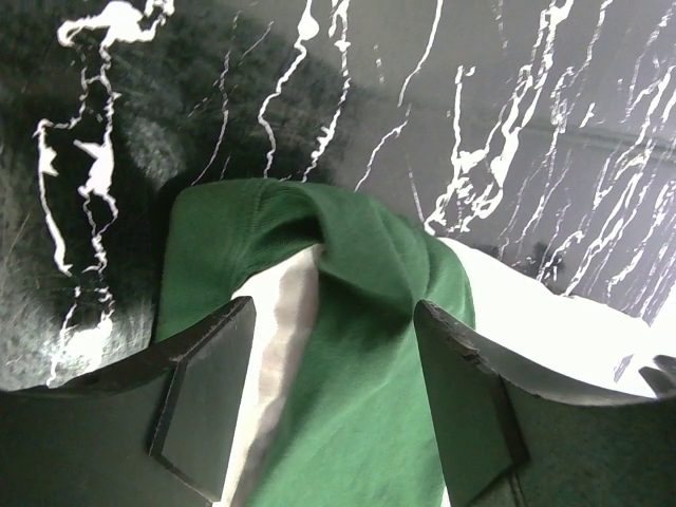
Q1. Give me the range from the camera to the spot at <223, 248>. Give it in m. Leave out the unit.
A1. 0.134

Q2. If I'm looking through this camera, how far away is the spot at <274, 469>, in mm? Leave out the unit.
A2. 168

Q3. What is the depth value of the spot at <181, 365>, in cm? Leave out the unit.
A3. 8.6

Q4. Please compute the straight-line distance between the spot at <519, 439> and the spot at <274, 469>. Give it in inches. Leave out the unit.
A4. 5.1

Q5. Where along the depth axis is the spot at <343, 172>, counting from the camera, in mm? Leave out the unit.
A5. 168

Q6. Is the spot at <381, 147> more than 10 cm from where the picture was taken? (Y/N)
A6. Y.

